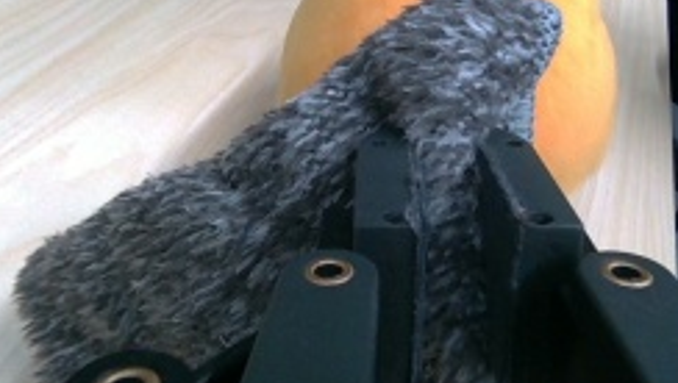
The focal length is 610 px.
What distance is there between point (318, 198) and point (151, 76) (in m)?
0.17

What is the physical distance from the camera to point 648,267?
72 mm

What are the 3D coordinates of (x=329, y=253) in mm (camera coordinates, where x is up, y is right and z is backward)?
(-8, -1, -77)

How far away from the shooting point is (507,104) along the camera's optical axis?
0.12 metres

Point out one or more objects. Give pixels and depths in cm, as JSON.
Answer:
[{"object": "grey fuzz", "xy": [284, 198], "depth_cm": 11.5}]

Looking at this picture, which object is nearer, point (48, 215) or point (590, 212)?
point (48, 215)

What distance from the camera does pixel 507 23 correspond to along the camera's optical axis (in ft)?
0.40

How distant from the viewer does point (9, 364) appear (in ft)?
0.60

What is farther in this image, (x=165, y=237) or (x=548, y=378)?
(x=165, y=237)

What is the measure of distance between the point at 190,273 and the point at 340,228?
0.04m

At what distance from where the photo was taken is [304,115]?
0.399 feet

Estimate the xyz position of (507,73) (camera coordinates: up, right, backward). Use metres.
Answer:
(0.023, 0.033, -0.116)

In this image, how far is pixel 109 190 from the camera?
22.3 cm

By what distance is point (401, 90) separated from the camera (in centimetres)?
11.2

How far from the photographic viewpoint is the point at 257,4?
0.31m

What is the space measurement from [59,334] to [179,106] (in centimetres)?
13.1

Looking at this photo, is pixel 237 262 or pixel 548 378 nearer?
pixel 548 378

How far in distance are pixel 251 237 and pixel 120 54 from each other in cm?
17.9
